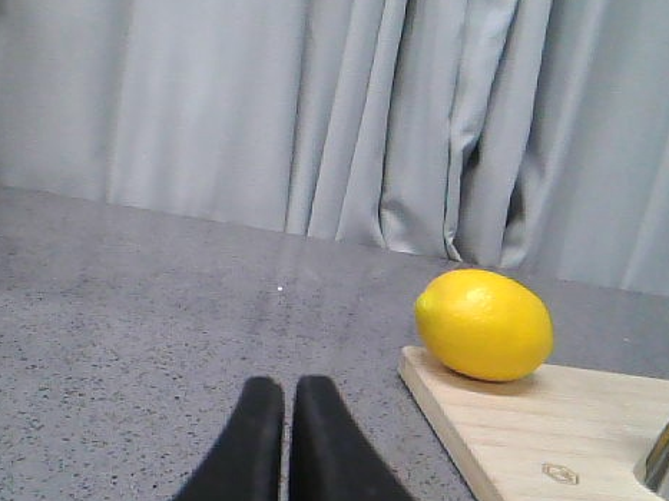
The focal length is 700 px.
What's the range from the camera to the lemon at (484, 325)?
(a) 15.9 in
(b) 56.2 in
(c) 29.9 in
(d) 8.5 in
(a)
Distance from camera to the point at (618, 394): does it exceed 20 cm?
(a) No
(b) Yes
(b)
